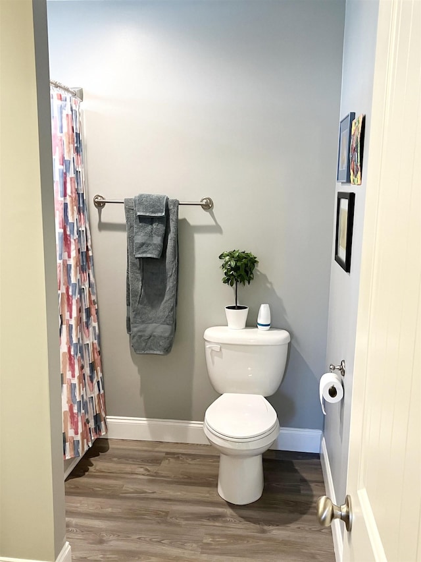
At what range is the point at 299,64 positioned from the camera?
2.73 m

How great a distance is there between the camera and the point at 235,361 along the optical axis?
2.80 m

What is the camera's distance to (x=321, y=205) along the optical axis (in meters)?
2.83

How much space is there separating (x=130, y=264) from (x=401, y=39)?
7.54 feet

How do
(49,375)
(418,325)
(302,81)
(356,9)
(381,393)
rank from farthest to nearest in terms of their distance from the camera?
(302,81), (356,9), (49,375), (381,393), (418,325)

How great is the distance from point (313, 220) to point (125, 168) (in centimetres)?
112

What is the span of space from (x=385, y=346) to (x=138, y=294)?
2.26 m

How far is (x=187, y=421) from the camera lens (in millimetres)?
3139

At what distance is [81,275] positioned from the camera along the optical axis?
9.25ft

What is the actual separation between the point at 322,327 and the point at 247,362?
0.50 meters

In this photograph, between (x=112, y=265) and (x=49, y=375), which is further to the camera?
(x=112, y=265)

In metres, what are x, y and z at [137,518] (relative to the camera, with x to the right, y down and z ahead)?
(-0.35, 1.13, 2.42)

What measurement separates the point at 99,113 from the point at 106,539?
2216mm

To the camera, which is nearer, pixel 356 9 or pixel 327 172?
pixel 356 9

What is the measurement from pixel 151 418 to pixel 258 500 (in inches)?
35.1

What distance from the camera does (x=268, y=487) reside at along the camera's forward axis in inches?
105

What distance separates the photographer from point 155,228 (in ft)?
9.27

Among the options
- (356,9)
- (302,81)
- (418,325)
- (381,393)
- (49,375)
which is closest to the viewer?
(418,325)

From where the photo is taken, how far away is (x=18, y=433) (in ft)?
6.24

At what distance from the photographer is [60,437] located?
200 centimetres

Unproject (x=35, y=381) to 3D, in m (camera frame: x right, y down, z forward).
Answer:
(-0.65, 0.37, 1.88)

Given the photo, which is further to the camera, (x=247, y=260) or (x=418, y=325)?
(x=247, y=260)

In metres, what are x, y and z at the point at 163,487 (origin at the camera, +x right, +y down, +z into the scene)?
(-0.25, 1.09, 2.68)
